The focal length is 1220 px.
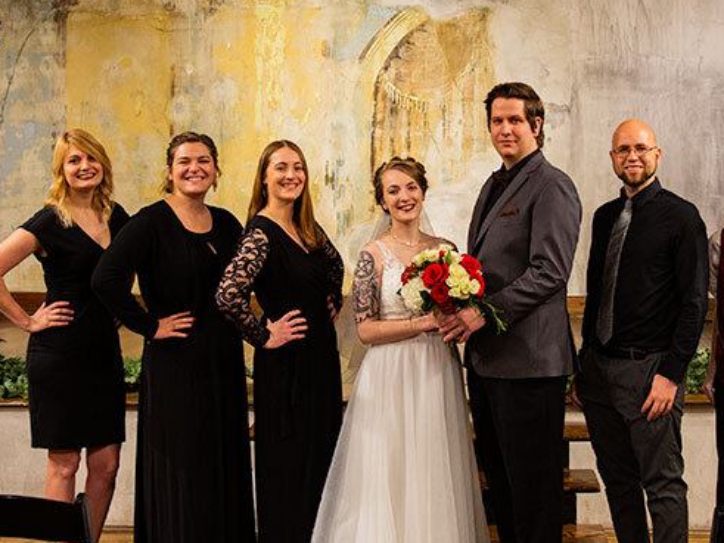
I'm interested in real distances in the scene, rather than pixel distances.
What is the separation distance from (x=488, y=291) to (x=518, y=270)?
5.7 inches

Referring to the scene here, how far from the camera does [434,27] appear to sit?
38.1ft

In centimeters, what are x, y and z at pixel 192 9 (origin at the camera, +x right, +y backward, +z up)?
(-164, -1172, 253)

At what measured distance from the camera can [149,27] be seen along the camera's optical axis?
38.6 feet

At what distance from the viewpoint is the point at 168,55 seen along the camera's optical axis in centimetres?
1176

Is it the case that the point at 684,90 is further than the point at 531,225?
Yes

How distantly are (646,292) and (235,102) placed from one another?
8.10m

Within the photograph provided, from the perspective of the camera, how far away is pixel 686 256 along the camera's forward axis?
412 cm

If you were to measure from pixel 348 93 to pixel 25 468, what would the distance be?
21.4 ft

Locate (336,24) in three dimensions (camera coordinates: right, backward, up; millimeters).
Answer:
(-238, -11623, 2378)

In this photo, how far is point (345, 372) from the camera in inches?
273

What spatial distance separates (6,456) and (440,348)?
2622 mm

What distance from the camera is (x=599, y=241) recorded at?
4.33 metres

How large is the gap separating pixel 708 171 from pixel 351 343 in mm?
6909

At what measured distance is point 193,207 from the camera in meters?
4.44

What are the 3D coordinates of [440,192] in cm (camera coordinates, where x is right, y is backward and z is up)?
(76, -1172, 77)

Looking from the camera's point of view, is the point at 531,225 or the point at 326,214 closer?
the point at 531,225

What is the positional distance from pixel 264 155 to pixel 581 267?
25.3ft

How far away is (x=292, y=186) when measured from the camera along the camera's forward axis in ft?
14.0

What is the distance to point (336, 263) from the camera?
4.46m
